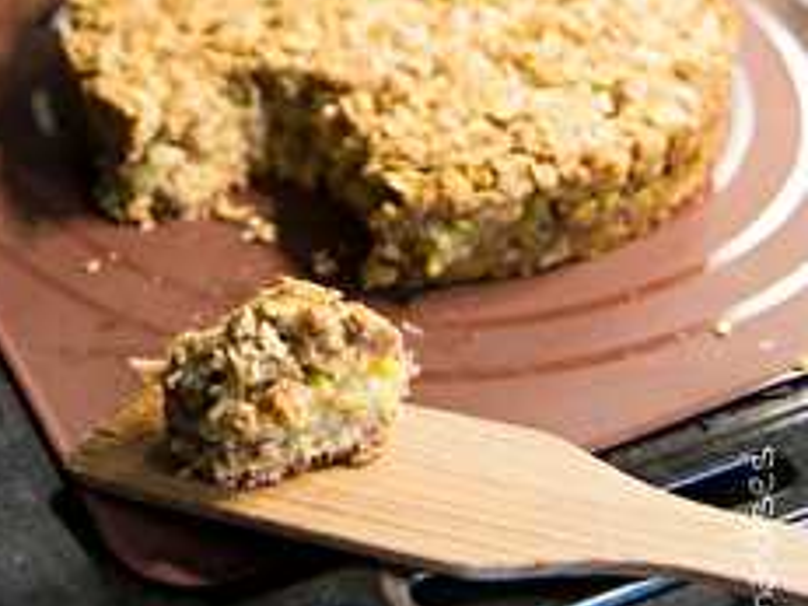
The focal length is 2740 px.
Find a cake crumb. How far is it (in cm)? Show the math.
Position in the image: (285, 387)
Endpoints: (166, 425), (404, 348)
Span in pixels = sqrt((404 - 166)**2 + (425 - 348)**2) = 250 px
True span ~ 6.6 cm
Distance from the camera = focal length * true span / span in pixels = 2740 * 6.6 / 250 = 72.3 cm
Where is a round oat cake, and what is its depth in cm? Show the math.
Position in the image: (407, 64)
Endpoints: (64, 29), (729, 99)
Span in pixels = sqrt((729 - 64)**2 + (99 - 29)**2) = 669 px
True span ~ 20.9 cm
Distance from the camera = focal length * true span / span in pixels = 2740 * 20.9 / 669 = 85.6 cm
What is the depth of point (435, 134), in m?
0.818
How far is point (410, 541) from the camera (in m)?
0.701
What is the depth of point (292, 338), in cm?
72.2
